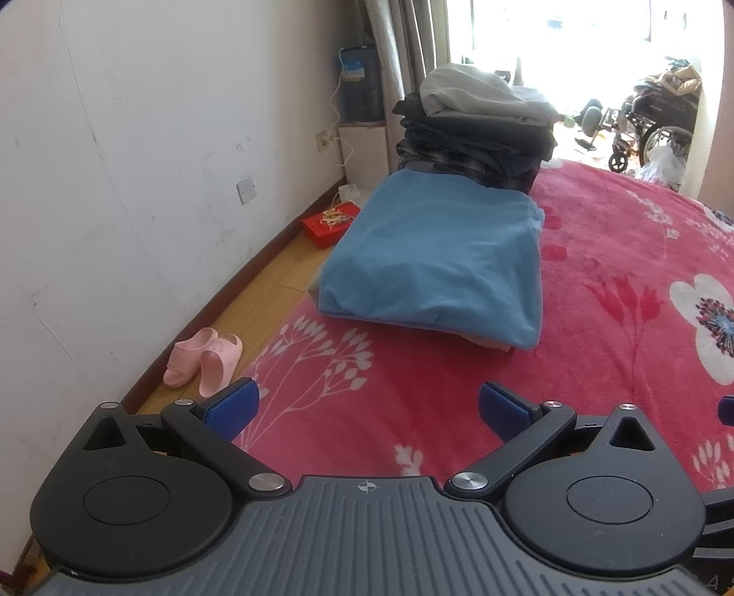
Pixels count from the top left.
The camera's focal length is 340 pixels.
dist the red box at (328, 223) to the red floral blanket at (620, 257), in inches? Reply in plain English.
Measured point to point, the red box at (328, 223) and the red floral blanket at (620, 257) are 44.2 in apart.
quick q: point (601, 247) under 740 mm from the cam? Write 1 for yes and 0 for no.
1
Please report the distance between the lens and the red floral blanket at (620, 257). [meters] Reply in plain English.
The camera is separated from the red floral blanket at (620, 257) by 0.433 m.
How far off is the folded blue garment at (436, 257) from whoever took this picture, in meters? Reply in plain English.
The folded blue garment at (436, 257) is at a depth of 0.344 m.
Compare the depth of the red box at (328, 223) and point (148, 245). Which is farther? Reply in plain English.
Between the red box at (328, 223) and point (148, 245), the object deeper in the scene is the red box at (328, 223).
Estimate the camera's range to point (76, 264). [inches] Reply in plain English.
Point (76, 264) has a depth from the camera of 24.6 in.
